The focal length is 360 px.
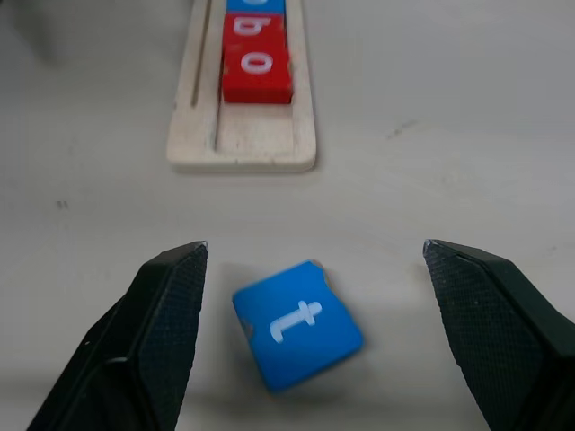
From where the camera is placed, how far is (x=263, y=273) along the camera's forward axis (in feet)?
0.372

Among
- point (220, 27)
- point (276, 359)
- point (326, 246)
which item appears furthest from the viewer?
point (220, 27)

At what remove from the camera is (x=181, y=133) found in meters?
0.139

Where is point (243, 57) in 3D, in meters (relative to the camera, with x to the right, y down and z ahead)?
(-0.017, -0.069, 0.155)

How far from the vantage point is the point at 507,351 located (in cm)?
6.6

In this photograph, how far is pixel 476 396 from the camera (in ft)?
0.247

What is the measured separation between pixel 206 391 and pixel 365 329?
4.8 cm

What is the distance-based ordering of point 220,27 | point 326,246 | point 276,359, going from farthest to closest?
point 220,27 → point 326,246 → point 276,359

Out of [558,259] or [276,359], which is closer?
[276,359]

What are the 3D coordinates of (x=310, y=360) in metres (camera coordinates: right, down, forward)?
(0.007, 0.039, 0.095)

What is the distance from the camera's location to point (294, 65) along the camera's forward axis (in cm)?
16.2

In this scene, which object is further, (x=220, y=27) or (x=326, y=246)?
(x=220, y=27)

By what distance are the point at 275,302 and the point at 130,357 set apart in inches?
2.00

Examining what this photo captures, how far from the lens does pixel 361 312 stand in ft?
0.355

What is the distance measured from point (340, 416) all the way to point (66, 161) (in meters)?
0.128

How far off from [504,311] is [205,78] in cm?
14.3

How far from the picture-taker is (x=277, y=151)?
0.137 meters

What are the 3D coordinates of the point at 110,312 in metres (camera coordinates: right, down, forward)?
(-0.032, 0.018, 0.066)

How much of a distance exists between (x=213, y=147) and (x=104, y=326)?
0.282 ft

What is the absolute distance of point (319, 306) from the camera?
0.102 m

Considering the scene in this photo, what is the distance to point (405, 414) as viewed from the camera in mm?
92

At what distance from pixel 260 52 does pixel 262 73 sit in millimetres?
14

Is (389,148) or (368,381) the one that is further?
(389,148)
